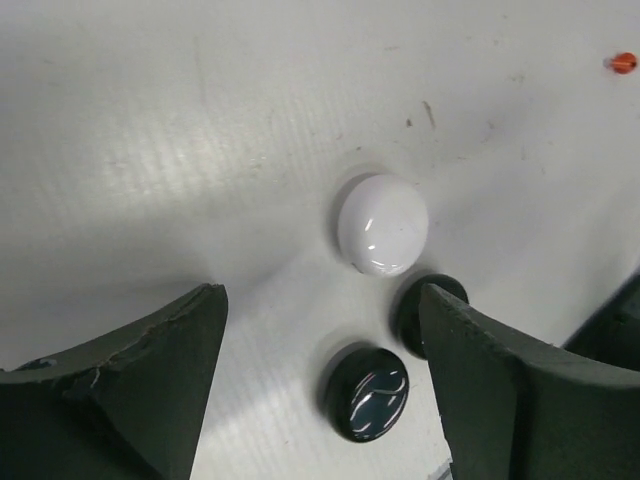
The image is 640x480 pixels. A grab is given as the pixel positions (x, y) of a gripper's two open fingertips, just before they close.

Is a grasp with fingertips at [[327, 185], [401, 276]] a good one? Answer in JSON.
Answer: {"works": true}

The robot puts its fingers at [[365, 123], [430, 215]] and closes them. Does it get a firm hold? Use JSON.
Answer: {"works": false, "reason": "slips"}

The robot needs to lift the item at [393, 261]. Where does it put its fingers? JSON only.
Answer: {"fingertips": [[362, 294], [389, 152]]}

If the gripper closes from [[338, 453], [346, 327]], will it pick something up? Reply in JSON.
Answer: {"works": true}

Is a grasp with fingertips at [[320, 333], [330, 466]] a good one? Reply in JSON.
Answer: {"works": false, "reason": "slips"}

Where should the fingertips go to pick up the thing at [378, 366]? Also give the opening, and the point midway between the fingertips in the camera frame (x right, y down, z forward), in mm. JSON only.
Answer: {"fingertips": [[303, 417], [407, 365]], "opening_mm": 70, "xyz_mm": [21, 76, 205]}

